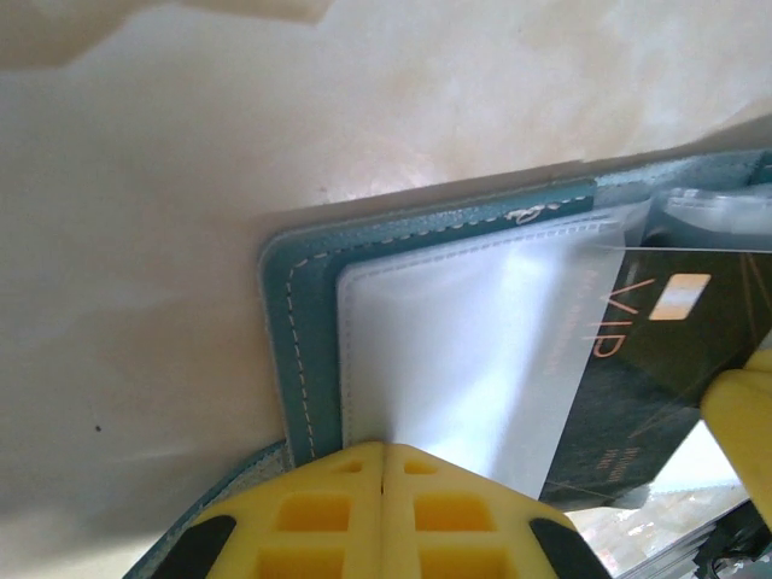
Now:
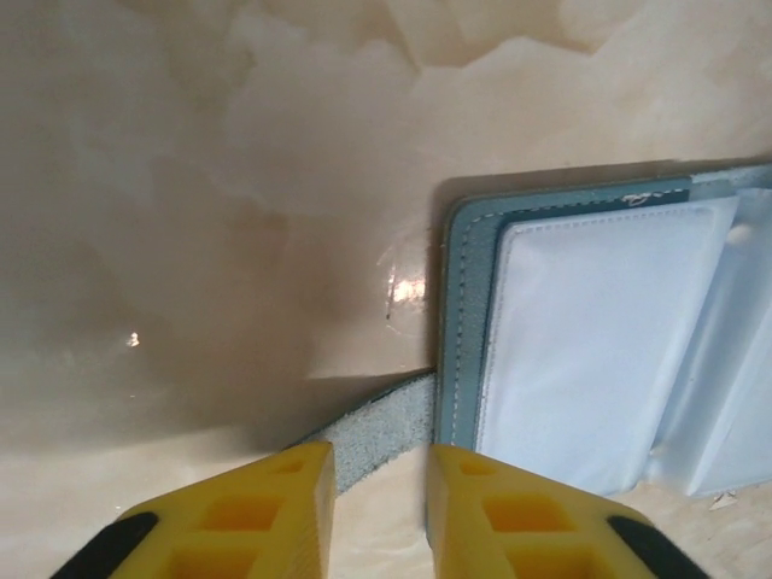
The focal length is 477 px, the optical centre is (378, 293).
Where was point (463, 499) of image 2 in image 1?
on the gripper
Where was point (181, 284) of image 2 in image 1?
out of view
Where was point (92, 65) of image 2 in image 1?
out of view
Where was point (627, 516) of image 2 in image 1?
on the gripper
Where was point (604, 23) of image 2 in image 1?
out of view
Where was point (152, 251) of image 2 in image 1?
out of view
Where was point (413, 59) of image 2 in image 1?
out of view
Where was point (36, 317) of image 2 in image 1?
out of view
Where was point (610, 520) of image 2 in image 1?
on the gripper
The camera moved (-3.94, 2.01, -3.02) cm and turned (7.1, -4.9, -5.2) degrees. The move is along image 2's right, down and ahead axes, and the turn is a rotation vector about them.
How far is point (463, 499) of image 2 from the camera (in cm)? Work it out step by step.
Match in image 1: it moves with the camera, so can't triangulate
Estimated depth ≈ 6.9 cm
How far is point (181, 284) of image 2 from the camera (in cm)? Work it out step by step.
Match in image 1: out of view, so can't triangulate
Estimated depth ≈ 8.4 cm
